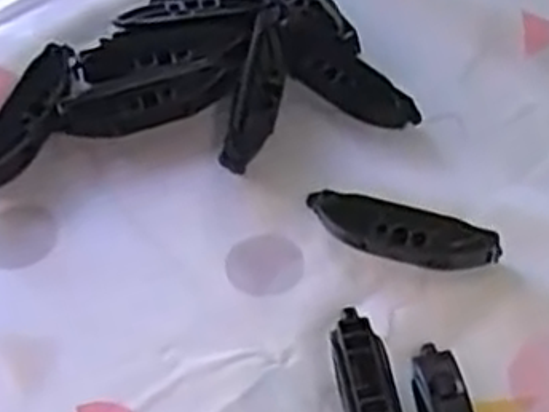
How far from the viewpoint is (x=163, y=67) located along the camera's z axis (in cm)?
47.5

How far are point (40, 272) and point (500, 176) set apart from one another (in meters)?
0.20

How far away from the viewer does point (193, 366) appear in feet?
1.35

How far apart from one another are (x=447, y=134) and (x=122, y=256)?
0.502ft

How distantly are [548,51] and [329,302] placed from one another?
171 mm

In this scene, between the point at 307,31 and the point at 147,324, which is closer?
the point at 147,324

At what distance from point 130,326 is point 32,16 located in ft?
0.57

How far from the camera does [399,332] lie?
1.363 feet

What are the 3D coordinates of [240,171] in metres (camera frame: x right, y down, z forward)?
(-0.014, -0.015, 0.456)

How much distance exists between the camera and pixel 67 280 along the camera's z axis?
1.426ft

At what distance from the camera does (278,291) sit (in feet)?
1.40

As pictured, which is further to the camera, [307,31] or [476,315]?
[307,31]

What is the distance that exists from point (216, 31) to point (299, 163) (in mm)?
77

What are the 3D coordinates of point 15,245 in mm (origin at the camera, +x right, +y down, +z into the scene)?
(-106, 16, 447)

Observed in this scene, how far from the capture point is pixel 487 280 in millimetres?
423

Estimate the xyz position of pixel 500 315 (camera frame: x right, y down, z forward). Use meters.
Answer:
(0.091, 0.044, 0.415)

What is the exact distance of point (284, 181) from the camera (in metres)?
0.45

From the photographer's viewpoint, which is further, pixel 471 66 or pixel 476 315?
pixel 471 66

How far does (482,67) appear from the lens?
0.49m

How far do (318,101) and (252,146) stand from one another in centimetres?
3.8

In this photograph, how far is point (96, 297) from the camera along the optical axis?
0.43 metres
